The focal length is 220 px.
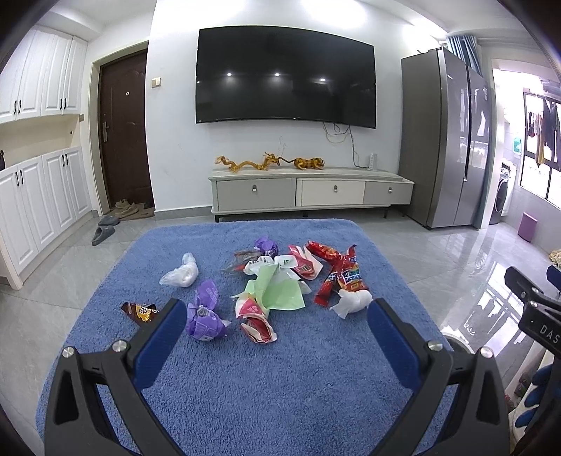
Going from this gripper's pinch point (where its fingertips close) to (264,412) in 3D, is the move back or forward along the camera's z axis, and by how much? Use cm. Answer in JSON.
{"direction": "forward", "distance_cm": 3.4}

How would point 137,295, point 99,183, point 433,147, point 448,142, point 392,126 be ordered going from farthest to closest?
point 99,183 → point 392,126 → point 433,147 → point 448,142 → point 137,295

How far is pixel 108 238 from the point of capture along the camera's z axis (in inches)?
58.60

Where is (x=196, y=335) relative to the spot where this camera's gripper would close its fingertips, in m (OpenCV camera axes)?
(-0.096, 0.083, 0.094)

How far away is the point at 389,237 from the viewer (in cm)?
152.5

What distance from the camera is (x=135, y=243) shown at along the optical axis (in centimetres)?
47.2

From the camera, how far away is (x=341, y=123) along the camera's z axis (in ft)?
5.373

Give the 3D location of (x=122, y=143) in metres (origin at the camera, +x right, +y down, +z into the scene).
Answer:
(-1.850, -1.111, 1.910)

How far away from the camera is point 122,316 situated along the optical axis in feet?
0.860

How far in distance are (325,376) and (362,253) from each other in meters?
0.289

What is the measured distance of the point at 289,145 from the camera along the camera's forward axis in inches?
67.66

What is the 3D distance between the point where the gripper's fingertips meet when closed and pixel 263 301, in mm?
164

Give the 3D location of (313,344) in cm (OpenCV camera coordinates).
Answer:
(4.6, 13.6, 24.5)

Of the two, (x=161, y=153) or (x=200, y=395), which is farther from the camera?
(x=161, y=153)

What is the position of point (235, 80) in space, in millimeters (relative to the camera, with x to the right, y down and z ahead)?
(-330, -1220, 1335)

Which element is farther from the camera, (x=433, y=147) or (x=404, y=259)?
(x=433, y=147)

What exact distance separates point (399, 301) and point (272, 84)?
5.668 ft

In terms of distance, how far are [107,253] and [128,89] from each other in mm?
1948

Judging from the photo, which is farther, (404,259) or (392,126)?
(392,126)

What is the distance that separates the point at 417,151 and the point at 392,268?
1895 millimetres

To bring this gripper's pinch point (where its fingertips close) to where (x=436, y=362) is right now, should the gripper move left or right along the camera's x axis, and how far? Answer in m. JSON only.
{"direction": "right", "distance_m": 0.056}

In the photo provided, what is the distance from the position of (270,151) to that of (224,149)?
1.245ft

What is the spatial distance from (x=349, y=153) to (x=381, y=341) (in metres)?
2.032

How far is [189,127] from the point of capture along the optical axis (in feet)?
4.953

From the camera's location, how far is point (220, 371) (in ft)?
0.680

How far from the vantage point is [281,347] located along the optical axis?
0.243m

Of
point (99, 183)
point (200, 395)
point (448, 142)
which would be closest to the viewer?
point (200, 395)
